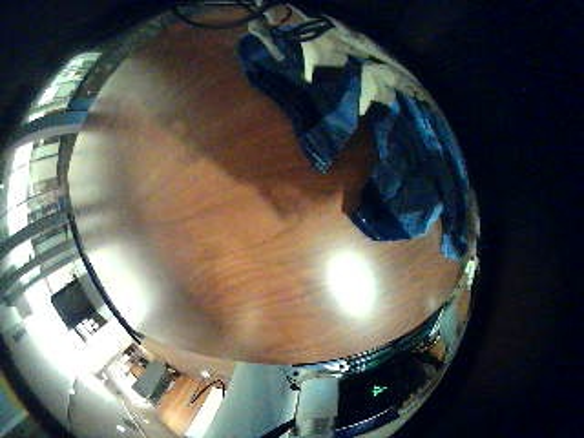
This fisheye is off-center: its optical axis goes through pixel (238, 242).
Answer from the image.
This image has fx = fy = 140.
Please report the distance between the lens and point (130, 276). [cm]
18.0 centimeters
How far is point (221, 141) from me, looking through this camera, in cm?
7.6 centimeters
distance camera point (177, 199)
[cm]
10.2 centimeters
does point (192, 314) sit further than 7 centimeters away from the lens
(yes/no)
yes
